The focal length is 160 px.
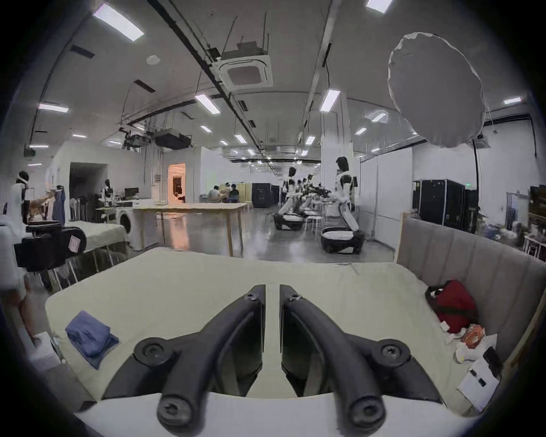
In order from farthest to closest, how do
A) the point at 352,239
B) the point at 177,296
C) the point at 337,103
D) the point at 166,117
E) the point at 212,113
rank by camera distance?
the point at 166,117
the point at 337,103
the point at 212,113
the point at 352,239
the point at 177,296

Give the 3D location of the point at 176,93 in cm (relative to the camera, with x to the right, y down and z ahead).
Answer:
(-347.8, -450.7, 392.5)

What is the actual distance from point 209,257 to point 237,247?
1683mm

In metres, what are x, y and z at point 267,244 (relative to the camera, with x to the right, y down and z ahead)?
(-0.104, 0.474, 2.973)

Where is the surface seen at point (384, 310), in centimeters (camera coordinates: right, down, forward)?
(48.2, 39.5, 51.2)

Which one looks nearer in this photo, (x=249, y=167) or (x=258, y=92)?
(x=258, y=92)

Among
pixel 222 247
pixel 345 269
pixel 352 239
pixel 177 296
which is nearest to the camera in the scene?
pixel 177 296

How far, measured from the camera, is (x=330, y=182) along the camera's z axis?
5520mm

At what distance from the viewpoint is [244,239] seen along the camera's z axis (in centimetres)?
328.4

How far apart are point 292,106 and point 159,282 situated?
775.0cm

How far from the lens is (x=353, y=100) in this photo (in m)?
4.89

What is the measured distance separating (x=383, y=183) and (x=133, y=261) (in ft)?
12.32

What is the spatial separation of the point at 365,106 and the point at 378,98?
2.511ft

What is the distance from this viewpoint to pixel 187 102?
355.2cm

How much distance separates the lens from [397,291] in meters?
0.62

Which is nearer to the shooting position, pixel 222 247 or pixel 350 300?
pixel 350 300

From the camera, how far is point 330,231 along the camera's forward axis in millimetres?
2585

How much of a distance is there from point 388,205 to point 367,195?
0.77m

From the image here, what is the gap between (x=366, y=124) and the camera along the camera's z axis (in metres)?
6.22

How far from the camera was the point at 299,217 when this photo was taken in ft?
12.57

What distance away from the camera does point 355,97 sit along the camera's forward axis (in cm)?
466.0

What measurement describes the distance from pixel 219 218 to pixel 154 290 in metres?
5.42

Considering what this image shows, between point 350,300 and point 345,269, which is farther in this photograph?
point 345,269
